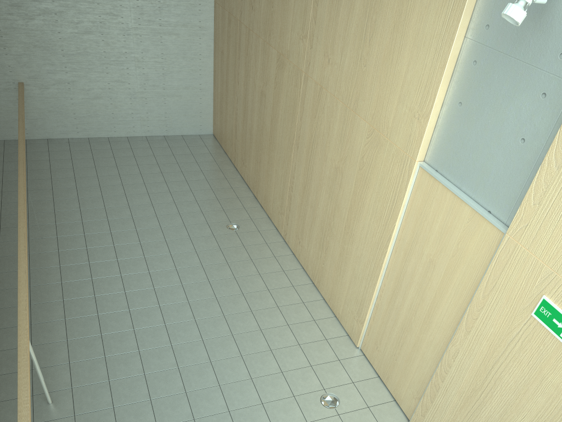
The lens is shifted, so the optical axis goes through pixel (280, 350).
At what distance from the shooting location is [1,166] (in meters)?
6.99

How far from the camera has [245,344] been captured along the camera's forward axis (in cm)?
490

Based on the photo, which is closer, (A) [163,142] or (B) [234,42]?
(B) [234,42]

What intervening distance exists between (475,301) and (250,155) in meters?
4.93

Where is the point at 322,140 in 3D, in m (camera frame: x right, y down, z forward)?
(0.44, -2.21, 4.91)

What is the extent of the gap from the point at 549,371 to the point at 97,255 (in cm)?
499

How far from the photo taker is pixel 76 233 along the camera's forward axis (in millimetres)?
5970

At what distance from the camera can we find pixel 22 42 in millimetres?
6857

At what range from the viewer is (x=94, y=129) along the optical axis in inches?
315

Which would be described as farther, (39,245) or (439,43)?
(39,245)

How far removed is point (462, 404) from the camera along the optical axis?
142 inches

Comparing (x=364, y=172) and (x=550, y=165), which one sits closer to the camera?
(x=550, y=165)

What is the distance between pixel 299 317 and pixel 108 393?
86.5 inches

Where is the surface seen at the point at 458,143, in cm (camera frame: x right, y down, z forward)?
(125, -145, 327)

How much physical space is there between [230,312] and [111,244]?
1948mm

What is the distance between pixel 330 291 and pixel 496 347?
248 centimetres

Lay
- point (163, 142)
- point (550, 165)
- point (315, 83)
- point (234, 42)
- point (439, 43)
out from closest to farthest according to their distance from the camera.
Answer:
point (550, 165), point (439, 43), point (315, 83), point (234, 42), point (163, 142)

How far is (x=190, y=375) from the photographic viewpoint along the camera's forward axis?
450 centimetres

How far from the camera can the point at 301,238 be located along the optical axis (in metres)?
5.87

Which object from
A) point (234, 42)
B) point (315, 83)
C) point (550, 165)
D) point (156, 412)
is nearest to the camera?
point (550, 165)

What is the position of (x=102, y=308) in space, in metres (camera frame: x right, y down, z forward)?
(-1.93, -0.46, 5.03)

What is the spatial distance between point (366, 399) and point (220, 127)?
605 cm

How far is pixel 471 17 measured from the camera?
2.98 m
